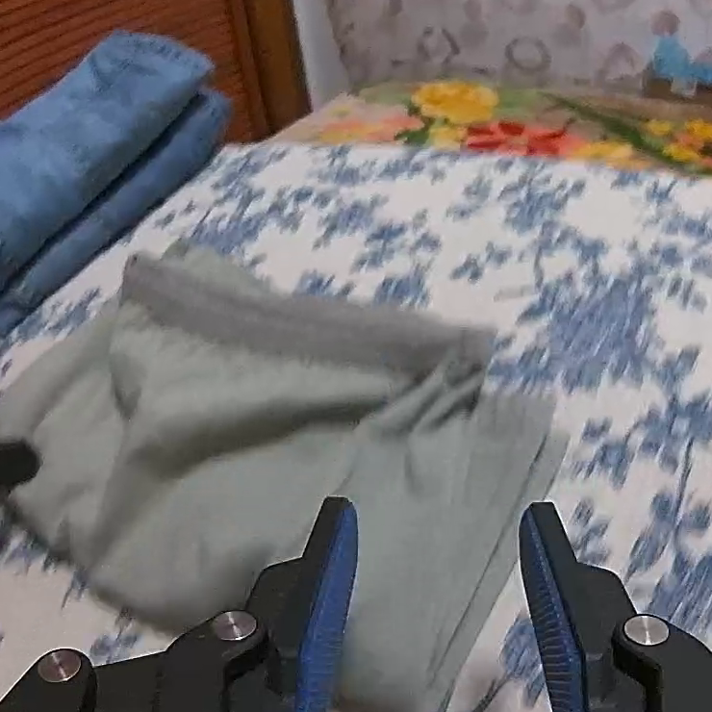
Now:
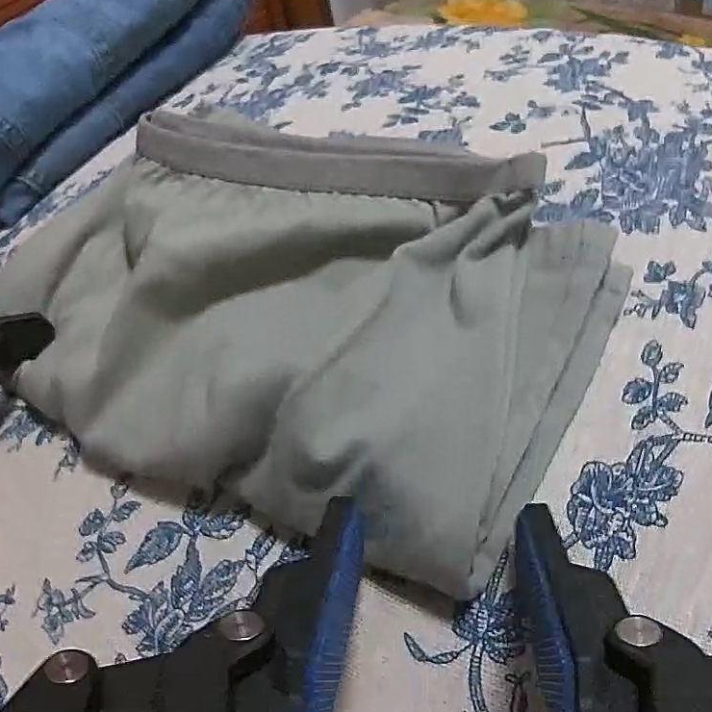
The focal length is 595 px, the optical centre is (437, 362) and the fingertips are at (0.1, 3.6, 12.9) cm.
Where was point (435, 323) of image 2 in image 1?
[392, 494]
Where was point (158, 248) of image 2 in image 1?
[147, 411]
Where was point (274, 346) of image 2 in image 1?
[255, 513]
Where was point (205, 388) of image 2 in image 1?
[196, 543]
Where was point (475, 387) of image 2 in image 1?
[426, 553]
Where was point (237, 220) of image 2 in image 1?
[217, 383]
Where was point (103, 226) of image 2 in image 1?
[90, 367]
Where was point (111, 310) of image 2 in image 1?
[108, 464]
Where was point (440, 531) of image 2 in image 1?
[395, 677]
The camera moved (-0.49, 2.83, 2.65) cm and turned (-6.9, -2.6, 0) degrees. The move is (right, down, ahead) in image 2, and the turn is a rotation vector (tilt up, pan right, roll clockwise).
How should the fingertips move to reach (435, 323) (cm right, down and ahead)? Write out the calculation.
Match in image 1: (392, 494)
Lens distortion: small
Without the rotation = (392, 494) rotated by (6.9, 2.6, 0) degrees = (420, 420)
Parallax in y = 420 - 323 = 97 px
Pixels from centre = 420 - 362 = 58 px
Depth = (focal length * move down - pixels from centre * move ahead) / parallax = (595 * 2.83 - 58 * 2.65) / 97 = (1683.85 - 153.7) / 97 = 1530.15 / 97 = 15.8 cm
Right of the camera = (x - centre x) * depth / focal length = (435 - 437) * 15.8 / 595 = -0.1 cm
Down from the camera = (y - centre y) * depth / focal length = (323 - 362) * 15.8 / 595 = -1.0 cm
From the fingertips = (right, down, depth) - fingertips = (-0.1, -1.0, 15.8) - (0.1, 3.6, 12.9) = (-0.2, -4.6, 2.9) cm
Would closing now pinch that exact spot? no
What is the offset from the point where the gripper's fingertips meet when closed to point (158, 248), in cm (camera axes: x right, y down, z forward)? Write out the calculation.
Match in image 1: (147, 411)
Lens distortion: too large to triangulate
Depth ~ 16.9 cm
Right of the camera ~ -8.7 cm
Down from the camera ~ -3.5 cm
From the fingertips = (right, down, depth) - fingertips = (-8.7, -3.5, 16.9) - (0.1, 3.6, 12.9) = (-8.8, -7.1, 4.0) cm
Would closing now pinch that exact spot? no
